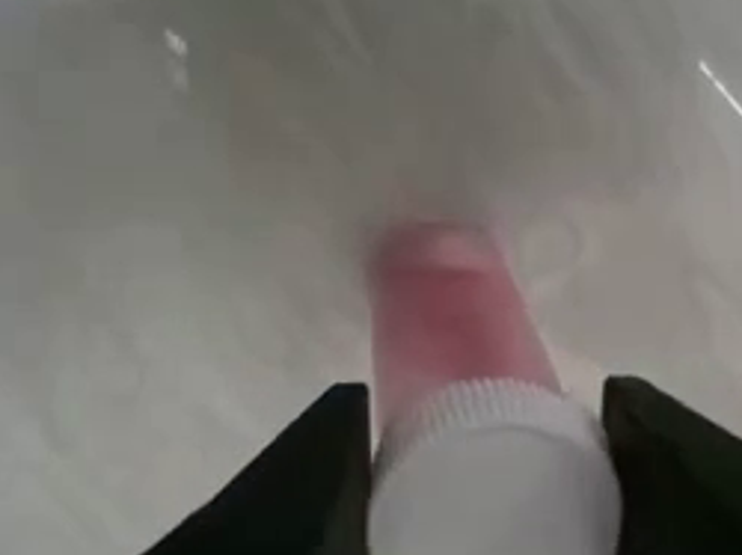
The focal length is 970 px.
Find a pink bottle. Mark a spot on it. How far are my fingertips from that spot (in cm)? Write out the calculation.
Where the fingertips would meet: pixel (505, 435), depth ≈ 10.9 cm
Pink bottle: pixel (494, 479), depth ≈ 9.2 cm
Ahead = object depth - fingertip depth = 9.2 - 10.9 = -1.7 cm
Right of the fingertips ≈ -0.3 cm
Down from the fingertips ≈ 0.1 cm
Straight-line distance = √(ahead² + right² + down²) = √((-1.7)² + (-0.3)² + 0.1²) = 1.7 cm
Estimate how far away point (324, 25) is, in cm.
14.0
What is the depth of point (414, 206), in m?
0.151
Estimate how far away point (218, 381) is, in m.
0.159
